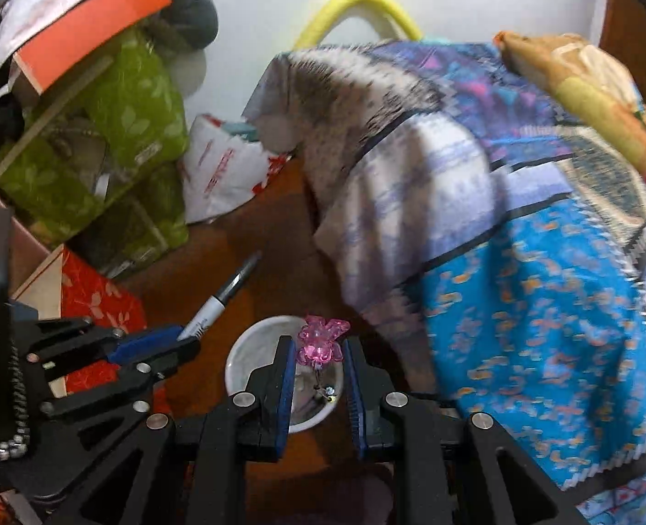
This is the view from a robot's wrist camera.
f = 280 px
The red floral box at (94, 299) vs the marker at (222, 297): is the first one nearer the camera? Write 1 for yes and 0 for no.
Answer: 0
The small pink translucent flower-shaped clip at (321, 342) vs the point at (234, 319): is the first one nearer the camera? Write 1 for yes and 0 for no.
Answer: 1
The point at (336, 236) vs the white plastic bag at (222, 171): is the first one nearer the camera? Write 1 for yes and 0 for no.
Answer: 1
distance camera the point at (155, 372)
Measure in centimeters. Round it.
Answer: 13 cm
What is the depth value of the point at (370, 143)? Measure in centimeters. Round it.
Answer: 22 cm
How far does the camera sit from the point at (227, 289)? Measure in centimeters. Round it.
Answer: 19 cm
